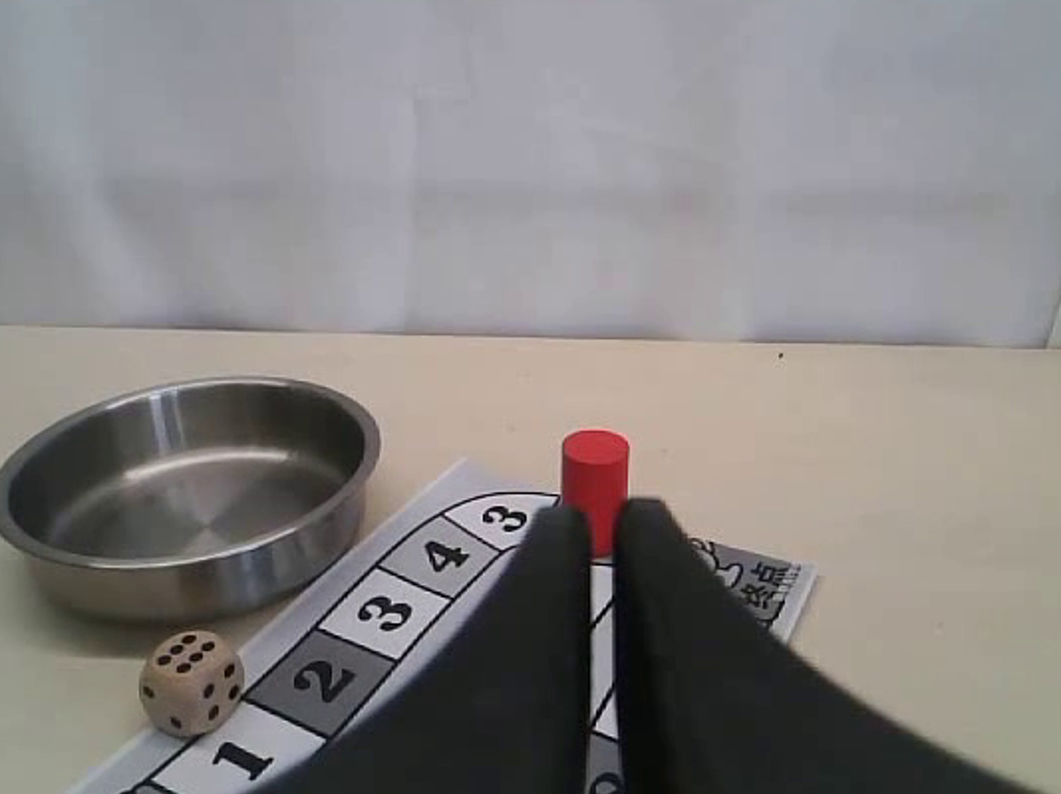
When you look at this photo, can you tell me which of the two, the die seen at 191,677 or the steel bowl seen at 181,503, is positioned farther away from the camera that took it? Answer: The steel bowl
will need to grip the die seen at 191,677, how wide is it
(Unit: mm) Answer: Approx. 38 mm
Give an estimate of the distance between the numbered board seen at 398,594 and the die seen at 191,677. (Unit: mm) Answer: Approx. 109 mm
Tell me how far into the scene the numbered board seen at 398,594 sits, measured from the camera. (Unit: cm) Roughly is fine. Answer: Approx. 46 cm
